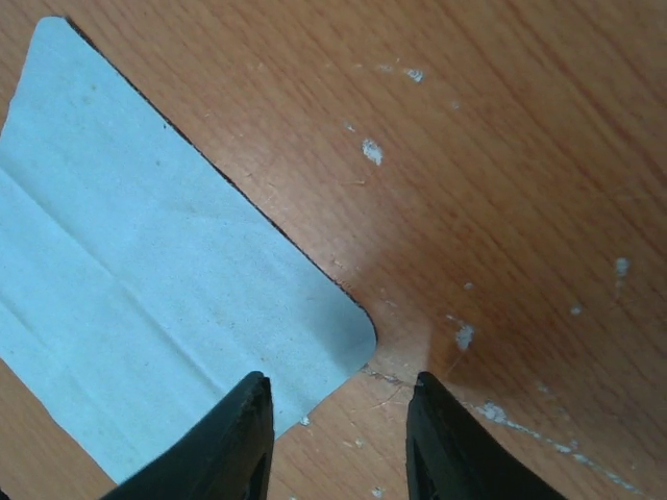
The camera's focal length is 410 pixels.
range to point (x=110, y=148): 11.9 cm
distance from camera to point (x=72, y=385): 15.9 cm
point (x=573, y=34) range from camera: 7.4 cm
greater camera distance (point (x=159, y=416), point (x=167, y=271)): point (x=159, y=416)
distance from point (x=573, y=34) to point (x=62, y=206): 14.8 cm
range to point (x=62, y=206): 13.3 cm
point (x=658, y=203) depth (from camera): 7.6 cm
